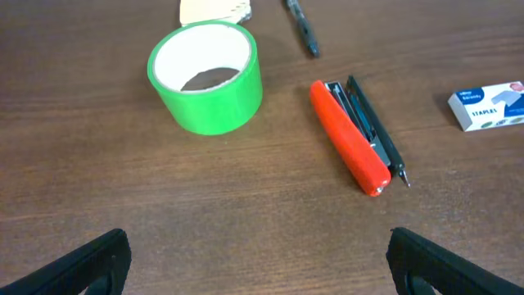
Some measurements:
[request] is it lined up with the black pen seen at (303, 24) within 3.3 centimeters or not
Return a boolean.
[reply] False
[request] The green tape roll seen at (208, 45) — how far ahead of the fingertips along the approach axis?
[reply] 19.3 centimeters
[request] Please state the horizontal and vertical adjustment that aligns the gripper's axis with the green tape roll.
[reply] 5.1 centimeters left / 5.0 centimeters up
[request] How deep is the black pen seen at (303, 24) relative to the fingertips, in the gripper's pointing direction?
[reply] 24.4 centimeters
